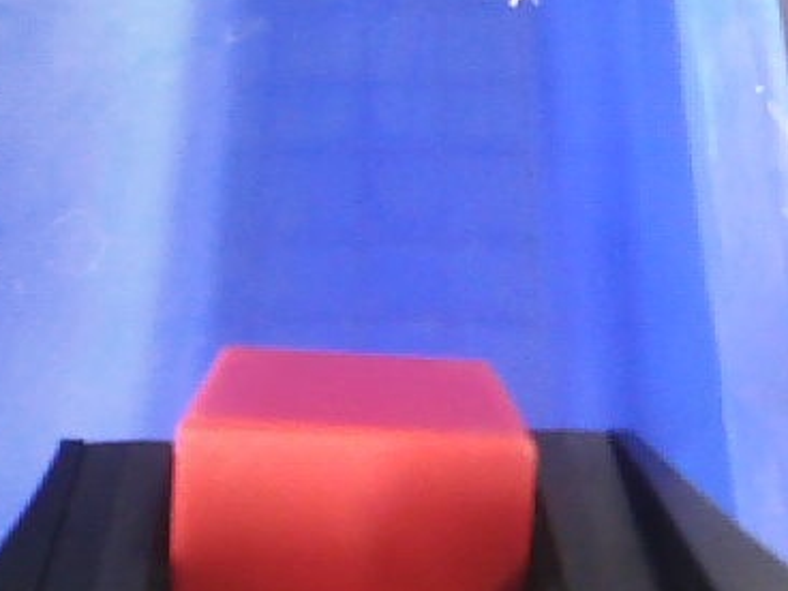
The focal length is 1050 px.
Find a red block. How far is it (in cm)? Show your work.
Location: (356, 491)
Opposite edges: (172, 555), (525, 573)
Size in pixels = √((525 - 172)² + (573 - 555)²) = 353 px
True size ≈ 3.2 cm
Depth = focal length · true size / size in pixels = 1050 · 3.2 / 353 = 9.5 cm
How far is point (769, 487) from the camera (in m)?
0.15
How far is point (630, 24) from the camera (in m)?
0.25
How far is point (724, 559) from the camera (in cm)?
8.4
